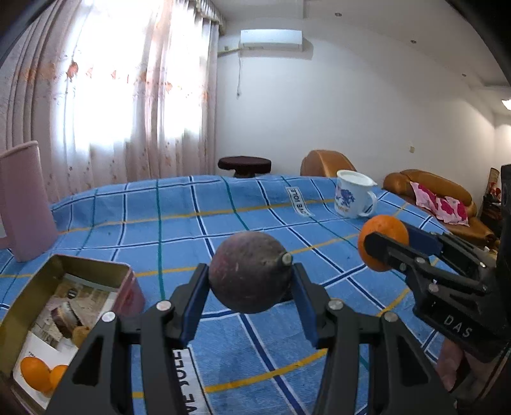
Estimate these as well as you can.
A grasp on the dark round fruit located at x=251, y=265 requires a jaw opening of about 45mm.
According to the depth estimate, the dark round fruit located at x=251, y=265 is 95mm from the camera.
